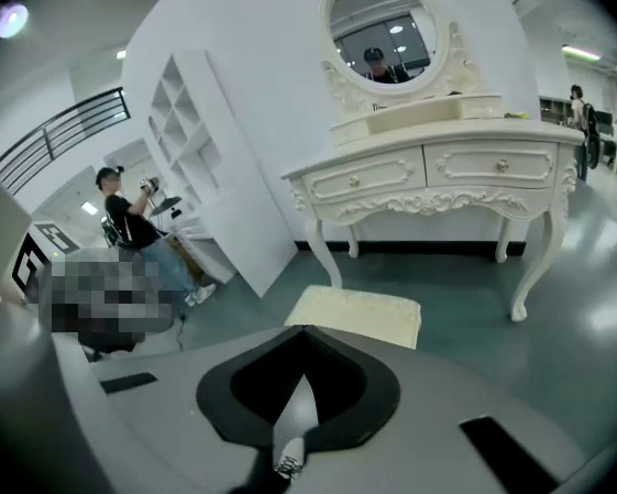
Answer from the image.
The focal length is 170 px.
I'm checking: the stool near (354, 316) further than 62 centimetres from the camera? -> no
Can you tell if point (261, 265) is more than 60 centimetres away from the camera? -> yes
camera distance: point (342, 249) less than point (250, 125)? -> no
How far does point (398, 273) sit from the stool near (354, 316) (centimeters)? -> about 62.7 centimetres
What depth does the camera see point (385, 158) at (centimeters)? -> about 38.2 centimetres
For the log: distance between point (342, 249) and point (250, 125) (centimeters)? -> about 107.9 centimetres
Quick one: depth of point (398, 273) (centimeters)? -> about 87.6 centimetres
